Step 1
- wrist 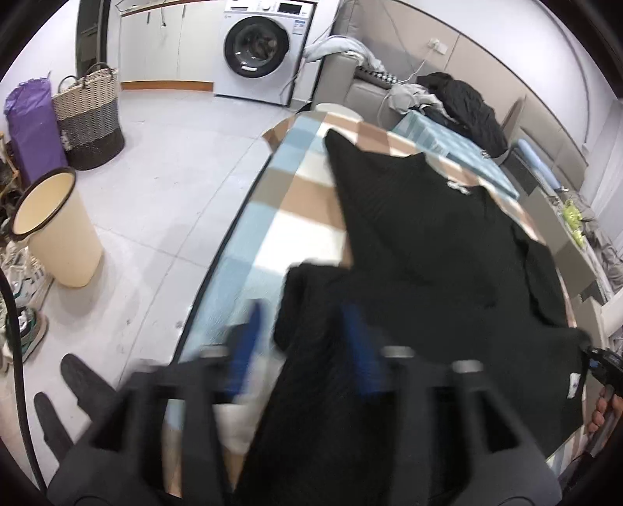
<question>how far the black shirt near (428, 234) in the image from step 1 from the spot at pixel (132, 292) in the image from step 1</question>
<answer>0.789m</answer>
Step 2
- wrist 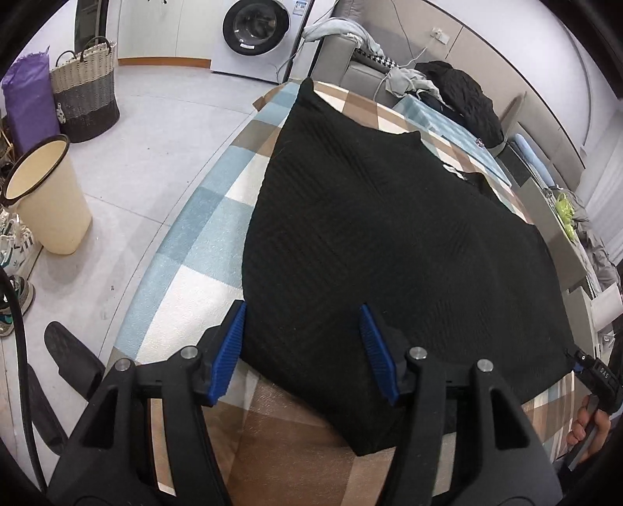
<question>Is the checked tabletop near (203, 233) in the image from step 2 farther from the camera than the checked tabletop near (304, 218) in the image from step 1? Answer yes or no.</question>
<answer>no</answer>
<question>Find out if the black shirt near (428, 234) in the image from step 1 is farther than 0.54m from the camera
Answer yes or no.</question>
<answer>no</answer>
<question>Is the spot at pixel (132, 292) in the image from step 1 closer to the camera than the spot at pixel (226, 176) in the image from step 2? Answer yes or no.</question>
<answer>no</answer>
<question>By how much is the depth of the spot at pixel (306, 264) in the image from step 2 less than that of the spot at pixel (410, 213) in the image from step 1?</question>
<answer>0.125m</answer>
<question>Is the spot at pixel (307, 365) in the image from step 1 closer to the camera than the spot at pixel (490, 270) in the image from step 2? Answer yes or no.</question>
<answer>yes</answer>
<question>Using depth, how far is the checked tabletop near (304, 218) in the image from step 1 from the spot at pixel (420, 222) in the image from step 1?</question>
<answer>0.142m</answer>
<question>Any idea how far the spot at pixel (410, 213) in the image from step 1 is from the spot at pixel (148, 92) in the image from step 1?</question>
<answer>2.638m</answer>
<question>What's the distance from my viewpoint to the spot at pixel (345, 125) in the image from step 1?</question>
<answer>0.439m</answer>
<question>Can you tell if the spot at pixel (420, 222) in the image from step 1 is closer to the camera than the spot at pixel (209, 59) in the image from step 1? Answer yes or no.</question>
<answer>yes</answer>
